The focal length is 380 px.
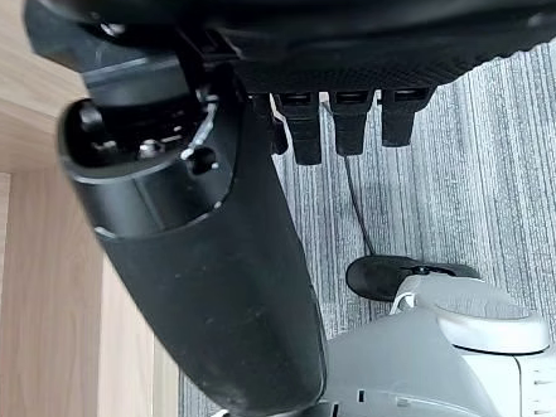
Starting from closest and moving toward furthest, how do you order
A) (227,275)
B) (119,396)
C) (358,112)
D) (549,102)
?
(227,275)
(358,112)
(549,102)
(119,396)

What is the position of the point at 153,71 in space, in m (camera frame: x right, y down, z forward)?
(-0.019, -0.021, 0.059)

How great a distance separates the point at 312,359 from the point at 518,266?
1.759 feet

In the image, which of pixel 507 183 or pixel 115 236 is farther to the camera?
pixel 507 183

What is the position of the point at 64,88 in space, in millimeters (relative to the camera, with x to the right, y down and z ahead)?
(-221, -126, 409)

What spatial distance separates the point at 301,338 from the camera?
8.5cm

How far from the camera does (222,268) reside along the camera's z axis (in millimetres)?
68

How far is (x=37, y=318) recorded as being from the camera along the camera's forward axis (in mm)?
695

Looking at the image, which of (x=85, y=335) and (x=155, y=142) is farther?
(x=85, y=335)

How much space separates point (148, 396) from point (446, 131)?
60.3cm

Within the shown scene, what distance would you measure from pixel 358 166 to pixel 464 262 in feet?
0.692

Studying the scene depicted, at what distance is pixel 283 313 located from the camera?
0.256 ft

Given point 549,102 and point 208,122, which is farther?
point 549,102

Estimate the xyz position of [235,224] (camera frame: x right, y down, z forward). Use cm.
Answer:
(-0.7, 0.3, 6.5)

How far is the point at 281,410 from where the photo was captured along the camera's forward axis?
3.77 inches

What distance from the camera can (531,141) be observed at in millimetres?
518

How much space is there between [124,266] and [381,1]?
5.8 centimetres

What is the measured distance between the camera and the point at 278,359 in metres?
0.083

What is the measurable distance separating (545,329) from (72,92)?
1.549 feet

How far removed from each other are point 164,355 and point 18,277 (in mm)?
313

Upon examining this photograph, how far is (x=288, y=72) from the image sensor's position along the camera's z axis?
0.068 metres

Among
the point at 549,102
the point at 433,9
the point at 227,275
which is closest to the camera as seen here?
the point at 433,9

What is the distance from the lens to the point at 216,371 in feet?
0.270
